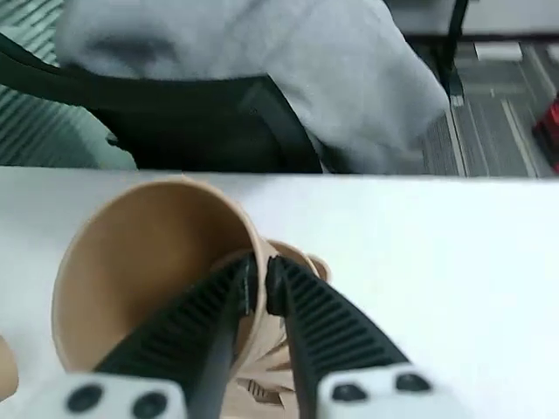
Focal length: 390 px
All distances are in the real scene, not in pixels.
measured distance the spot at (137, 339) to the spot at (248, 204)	42 cm
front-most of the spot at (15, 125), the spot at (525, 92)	the spot at (15, 125)
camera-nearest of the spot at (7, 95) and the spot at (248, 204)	the spot at (248, 204)
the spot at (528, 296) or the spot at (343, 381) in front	the spot at (343, 381)
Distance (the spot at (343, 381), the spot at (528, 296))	39 cm
